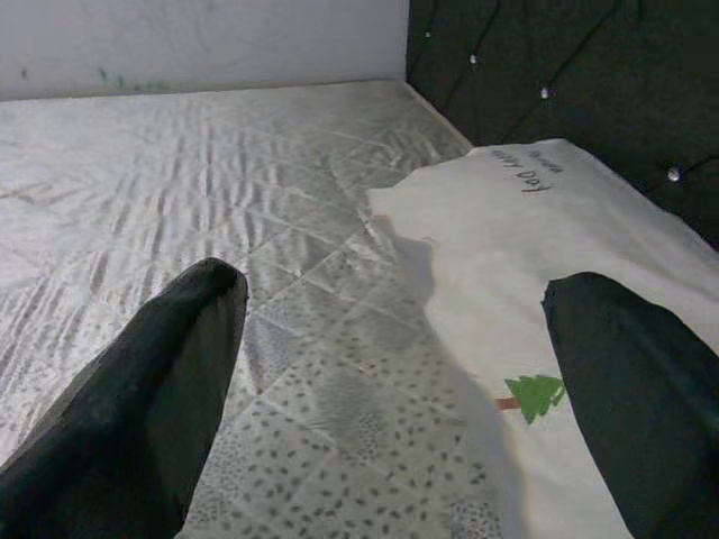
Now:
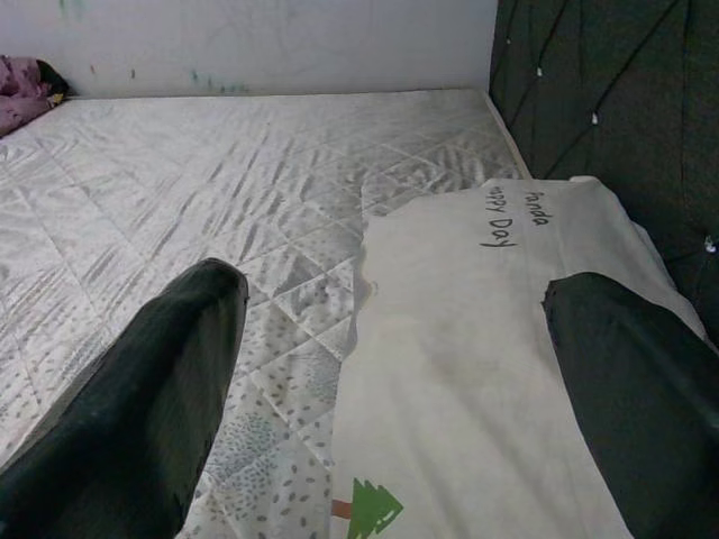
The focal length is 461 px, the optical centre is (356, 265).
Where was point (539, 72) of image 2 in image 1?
[473, 59]
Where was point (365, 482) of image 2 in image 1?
[520, 377]
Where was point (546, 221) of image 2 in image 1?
[561, 169]
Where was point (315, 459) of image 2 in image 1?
[413, 398]
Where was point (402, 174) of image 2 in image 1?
[365, 157]
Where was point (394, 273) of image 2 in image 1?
[450, 226]
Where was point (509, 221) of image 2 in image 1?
[532, 172]
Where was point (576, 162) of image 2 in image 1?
[530, 132]
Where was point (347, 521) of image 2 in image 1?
[518, 409]
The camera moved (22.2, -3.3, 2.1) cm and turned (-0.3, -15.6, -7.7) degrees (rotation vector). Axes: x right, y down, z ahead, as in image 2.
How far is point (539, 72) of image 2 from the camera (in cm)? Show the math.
Same point in image 1: (473, 59)
Lens distortion: small
Corrected for the turn = (473, 59) rotated by (0.3, 15.6, 7.7) degrees = (653, 59)
Parallax in x = 653 - 539 = 114 px
Pixels from centre = 653 - 356 = 297 px
Depth = (focal length × move right - pixels from centre × move ahead) / parallax = (461 × 22.2 - 297 × 2.1) / 114 = (10234.2 - 623.7) / 114 = 9610.5 / 114 = 84.3 cm
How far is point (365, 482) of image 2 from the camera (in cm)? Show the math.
Same point in image 1: (520, 377)
Lens distortion: small
Corrected for the turn = (520, 377) rotated by (0.3, 15.6, 7.7) degrees = (660, 424)
Parallax in x = 660 - 365 = 295 px
Pixels from centre = 660 - 356 = 304 px
Depth = (focal length × move right - pixels from centre × move ahead) / parallax = (461 × 22.2 - 304 × 2.1) / 295 = (10234.2 - 638.4) / 295 = 9595.8 / 295 = 32.5 cm
